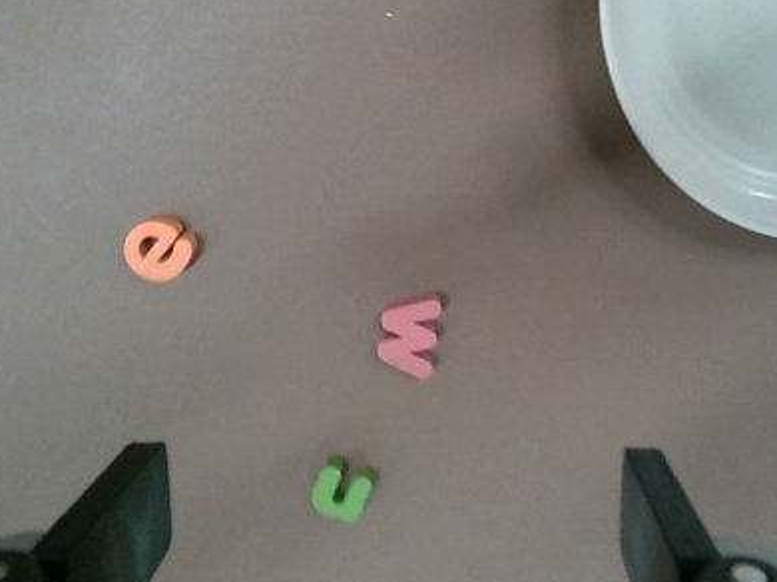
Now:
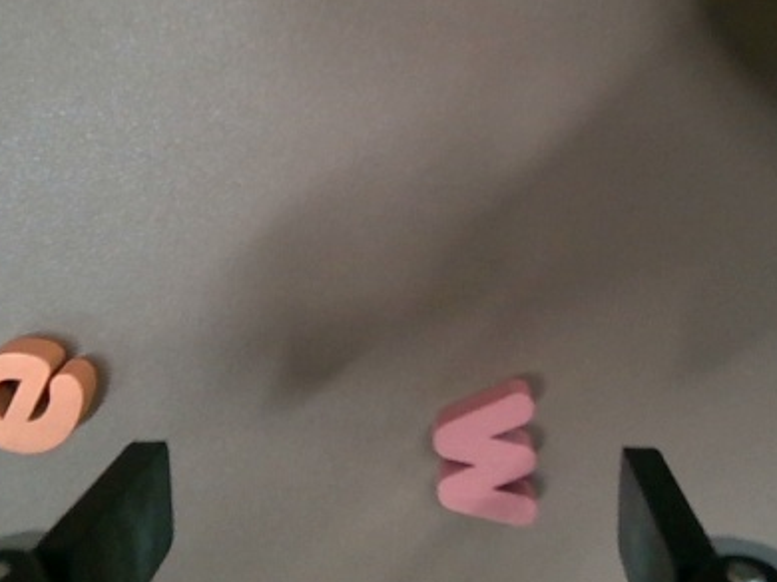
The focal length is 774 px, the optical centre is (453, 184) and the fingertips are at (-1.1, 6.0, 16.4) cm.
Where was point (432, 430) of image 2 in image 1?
[381, 311]
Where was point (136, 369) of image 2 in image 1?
[221, 245]
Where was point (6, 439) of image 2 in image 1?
[144, 271]
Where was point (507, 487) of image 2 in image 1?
[417, 353]
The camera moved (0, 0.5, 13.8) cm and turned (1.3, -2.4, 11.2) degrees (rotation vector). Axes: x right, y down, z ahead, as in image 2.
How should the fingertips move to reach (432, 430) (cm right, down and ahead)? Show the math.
Match in image 1: (381, 311)
Lens distortion: small
With the camera's turn undone = (381, 311) rotated by (-1.3, 2.4, -11.2) degrees = (441, 337)
Shift in y = 337 - 430 = -93 px
Pixels from centre = 337 - 184 = 153 px
Depth = (focal length · move down - pixels from centre · move ahead) / shift = (774 · 0.5 - 153 · 13.8) / (-93) = (387 - 2111.4) / (-93) = -1724.4 / (-93) = 18.5 cm
Right of the camera = (x - centre x) · depth / focal length = (432 - 453) · 18.5 / 774 = -0.5 cm
Down from the camera = (y - centre y) · depth / focal length = (430 - 184) · 18.5 / 774 = 5.9 cm
From the fingertips = (right, down, depth) - fingertips = (-0.5, 5.9, 18.5) - (-1.1, 6.0, 16.4) = (0.6, -0.1, 2.1) cm
Would the fingertips close on that exact spot? no
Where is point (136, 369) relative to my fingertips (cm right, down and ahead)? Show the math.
Match in image 1: (221, 245)
Lens distortion: small
With the camera's turn undone = (221, 245) rotated by (-1.3, 2.4, -11.2) degrees = (273, 302)
Shift in x = 273 - 136 = 137 px
Pixels from centre = 273 - 453 = -180 px
Depth = (focal length · move right - pixels from centre · move ahead) / shift = (774 · 0 - (-180) · 13.8) / 137 = (0 - (-2484)) / 137 = 2484 / 137 = 18.1 cm
Right of the camera = (x - centre x) · depth / focal length = (136 - 453) · 18.1 / 774 = -7.4 cm
Down from the camera = (y - centre y) · depth / focal length = (369 - 184) · 18.1 / 774 = 4.3 cm
From the fingertips = (right, down, depth) - fingertips = (-7.4, 4.3, 18.1) - (-1.1, 6.0, 16.4) = (-6.3, -1.7, 1.7) cm
Would the fingertips close on that exact spot? no
